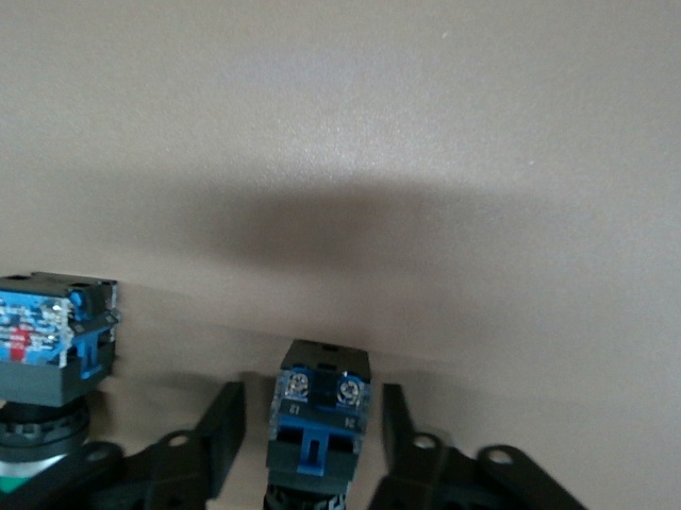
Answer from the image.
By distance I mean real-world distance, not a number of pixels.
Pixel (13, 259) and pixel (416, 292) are 15.4 cm apart.
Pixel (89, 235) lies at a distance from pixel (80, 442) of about 7.7 cm.
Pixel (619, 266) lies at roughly 15.2 cm from the camera.
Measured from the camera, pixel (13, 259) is 15.6 cm away.
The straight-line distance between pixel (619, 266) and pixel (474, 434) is 8.5 cm.
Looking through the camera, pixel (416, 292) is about 15.5 cm away.
